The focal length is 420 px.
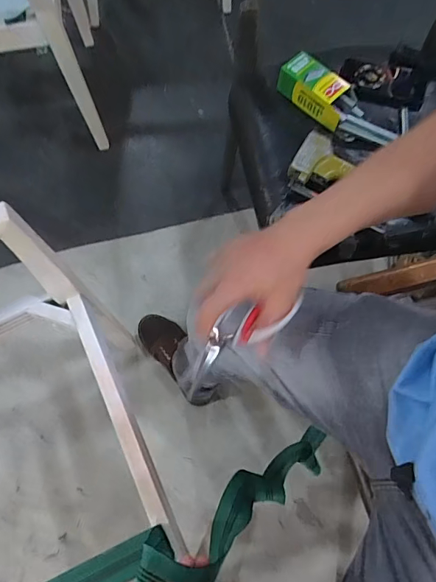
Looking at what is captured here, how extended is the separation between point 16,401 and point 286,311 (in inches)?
35.35

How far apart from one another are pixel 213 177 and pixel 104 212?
372 mm

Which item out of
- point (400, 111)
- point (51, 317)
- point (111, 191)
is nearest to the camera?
point (51, 317)

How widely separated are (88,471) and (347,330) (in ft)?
2.521

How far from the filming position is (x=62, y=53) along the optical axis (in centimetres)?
105.0

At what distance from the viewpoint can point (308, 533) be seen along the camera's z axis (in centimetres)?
94.9

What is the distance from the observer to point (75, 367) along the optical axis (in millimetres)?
1108

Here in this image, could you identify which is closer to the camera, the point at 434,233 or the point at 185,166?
the point at 434,233

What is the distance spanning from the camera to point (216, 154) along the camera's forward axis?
1343mm

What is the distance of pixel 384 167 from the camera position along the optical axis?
0.420 meters

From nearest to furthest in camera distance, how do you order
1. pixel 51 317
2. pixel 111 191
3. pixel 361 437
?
pixel 361 437, pixel 51 317, pixel 111 191

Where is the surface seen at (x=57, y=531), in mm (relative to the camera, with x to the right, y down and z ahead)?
(-370, 553, 954)

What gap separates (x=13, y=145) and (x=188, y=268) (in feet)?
2.354

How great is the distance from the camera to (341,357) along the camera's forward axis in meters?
0.490

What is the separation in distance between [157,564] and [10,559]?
0.771 meters

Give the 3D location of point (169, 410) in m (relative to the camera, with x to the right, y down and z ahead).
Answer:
(-0.121, 0.296, 1.027)

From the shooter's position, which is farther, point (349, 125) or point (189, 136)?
point (189, 136)

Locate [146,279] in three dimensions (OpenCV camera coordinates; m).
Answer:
(-0.199, -0.032, 1.161)

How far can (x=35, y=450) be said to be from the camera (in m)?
1.008

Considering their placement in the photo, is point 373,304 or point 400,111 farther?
point 400,111

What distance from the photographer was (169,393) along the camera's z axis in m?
1.057

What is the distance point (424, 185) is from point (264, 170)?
38.5cm

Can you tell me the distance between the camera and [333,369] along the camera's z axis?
50.5 cm
